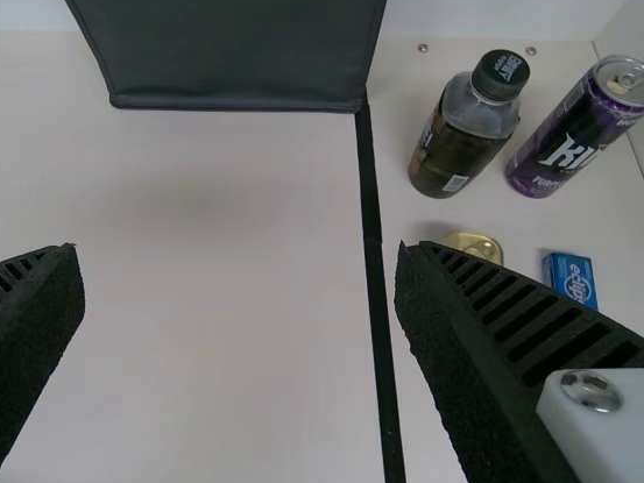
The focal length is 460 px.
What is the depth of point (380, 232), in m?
0.481
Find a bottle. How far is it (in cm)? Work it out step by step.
Position in the image: (474, 119)
Endpoints: (436, 107), (505, 141)
Apparent span = √((505 − 436)² + (141 − 107)²) = 77 px
Real span ≈ 6.6 cm
Distance from the camera = focal length × real span / apparent span = 460 × 6.6 / 77 = 39.4 cm
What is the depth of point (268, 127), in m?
0.536
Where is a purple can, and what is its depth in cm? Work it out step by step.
Position in the image: (603, 105)
Endpoints: (558, 105), (602, 149)
Apparent span = √((602 − 558)² + (149 − 105)²) = 62 px
Real span ≈ 5.4 cm
Distance from the camera = focal length × real span / apparent span = 460 × 5.4 / 62 = 40.1 cm
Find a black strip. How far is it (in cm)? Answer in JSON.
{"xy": [366, 151], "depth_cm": 52.3}
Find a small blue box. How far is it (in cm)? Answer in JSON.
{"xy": [567, 272], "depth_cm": 43.3}
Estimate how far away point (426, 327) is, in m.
0.095
